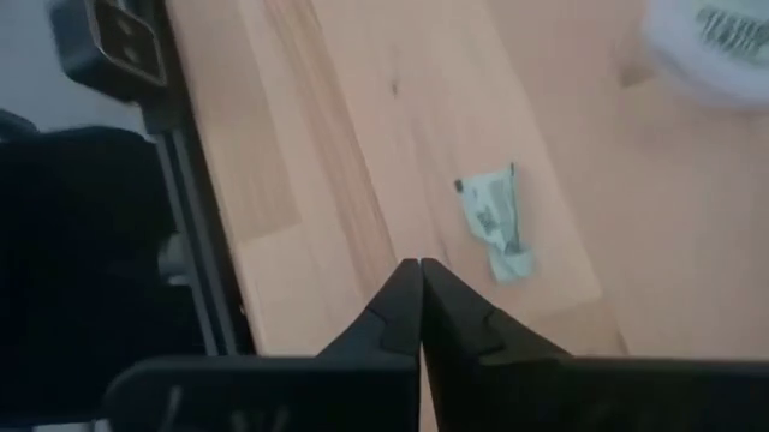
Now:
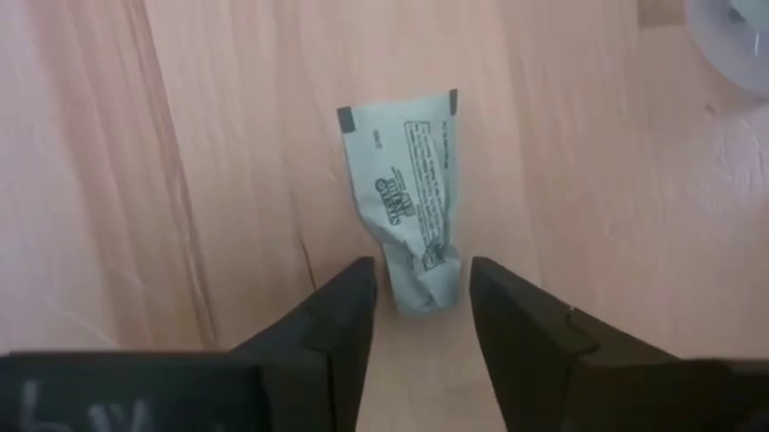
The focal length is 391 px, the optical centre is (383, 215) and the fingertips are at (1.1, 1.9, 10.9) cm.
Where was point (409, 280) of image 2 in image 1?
[500, 264]
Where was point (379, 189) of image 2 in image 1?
[479, 218]
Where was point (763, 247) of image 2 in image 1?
out of view
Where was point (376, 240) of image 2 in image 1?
[481, 245]
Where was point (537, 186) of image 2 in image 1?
[572, 202]
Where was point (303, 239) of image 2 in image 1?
[447, 255]
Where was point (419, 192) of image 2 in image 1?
[500, 217]
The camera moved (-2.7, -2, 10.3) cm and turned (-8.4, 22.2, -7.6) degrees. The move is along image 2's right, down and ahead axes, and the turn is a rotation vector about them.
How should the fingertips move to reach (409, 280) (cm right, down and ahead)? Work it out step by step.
In image 1: (500, 264)
Lens distortion: small
Without the rotation = (500, 264) rotated by (8.4, -22.2, 7.6) degrees = (342, 210)
Shift in y = 210 - 280 = -70 px
Pixels from centre = 210 - 215 = -5 px
Depth = (focal length * move down - pixels from centre * move ahead) / shift = (391 * (-2) - (-5) * 10.3) / (-70) = (-782 - (-51.5)) / (-70) = -730.5 / (-70) = 10.4 cm
Right of the camera = (x - centre x) * depth / focal length = (409 - 383) * 10.4 / 391 = 0.7 cm
Down from the camera = (y - centre y) * depth / focal length = (280 - 215) * 10.4 / 391 = 1.7 cm
From the fingertips = (right, down, depth) - fingertips = (0.7, 1.7, 10.4) - (1.1, 1.9, 10.9) = (-0.4, -0.2, -0.5) cm
Between the fingers? yes
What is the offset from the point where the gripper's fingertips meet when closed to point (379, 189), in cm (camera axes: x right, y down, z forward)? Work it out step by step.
In image 1: (479, 218)
Lens distortion: small
Without the rotation = (479, 218) rotated by (8.4, -22.2, 7.6) degrees = (328, 163)
Shift in x = 328 - 379 = -51 px
Pixels from centre = 328 - 383 = -55 px
Depth = (focal length * move right - pixels from centre * move ahead) / shift = (391 * (-2.7) - (-55) * 10.3) / (-51) = (-1055.7 - (-566.5)) / (-51) = -489.2 / (-51) = 9.6 cm
Right of the camera = (x - centre x) * depth / focal length = (379 - 383) * 9.6 / 391 = -0.1 cm
Down from the camera = (y - centre y) * depth / focal length = (189 - 215) * 9.6 / 391 = -0.6 cm
From the fingertips = (right, down, depth) - fingertips = (-0.1, -0.6, 9.6) - (1.1, 1.9, 10.9) = (-1.2, -2.5, -1.3) cm
Between the fingers? no
